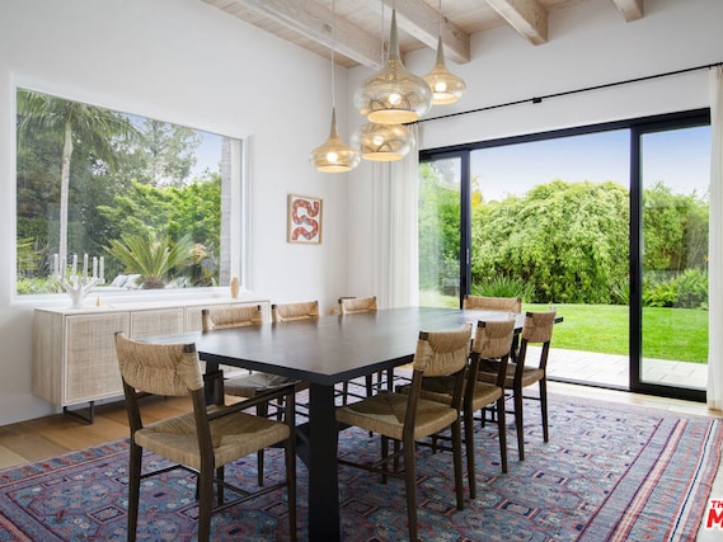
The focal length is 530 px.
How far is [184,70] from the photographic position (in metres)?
4.59

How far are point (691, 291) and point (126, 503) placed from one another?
14.4 ft

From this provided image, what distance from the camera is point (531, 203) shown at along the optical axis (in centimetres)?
786

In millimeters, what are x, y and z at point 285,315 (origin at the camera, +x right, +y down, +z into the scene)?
(-502, 292, 3449)

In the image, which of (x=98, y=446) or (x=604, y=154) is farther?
(x=604, y=154)

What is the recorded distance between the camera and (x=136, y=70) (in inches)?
167

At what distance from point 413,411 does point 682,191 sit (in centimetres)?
363

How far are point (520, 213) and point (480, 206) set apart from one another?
59cm

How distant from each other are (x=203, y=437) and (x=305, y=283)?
4.10 meters

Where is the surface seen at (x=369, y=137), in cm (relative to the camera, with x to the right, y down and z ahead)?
(5, -83, 325)

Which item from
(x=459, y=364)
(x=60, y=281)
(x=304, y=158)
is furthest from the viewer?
(x=304, y=158)

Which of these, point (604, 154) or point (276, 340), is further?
point (604, 154)

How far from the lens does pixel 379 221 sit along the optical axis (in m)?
6.04

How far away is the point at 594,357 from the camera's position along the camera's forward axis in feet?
22.1

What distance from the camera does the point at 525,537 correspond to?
212 cm

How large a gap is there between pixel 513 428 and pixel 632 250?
83.4 inches

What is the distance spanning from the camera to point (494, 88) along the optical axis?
17.3 feet

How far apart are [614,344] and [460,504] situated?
5923mm

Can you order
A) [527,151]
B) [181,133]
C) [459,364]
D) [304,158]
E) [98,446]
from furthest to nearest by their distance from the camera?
[527,151], [304,158], [181,133], [98,446], [459,364]

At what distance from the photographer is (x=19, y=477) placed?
267cm

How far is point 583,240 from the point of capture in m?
7.61

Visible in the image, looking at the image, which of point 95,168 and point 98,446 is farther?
point 95,168

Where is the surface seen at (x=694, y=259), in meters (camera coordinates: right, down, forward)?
(2.76, -0.10, 4.37)
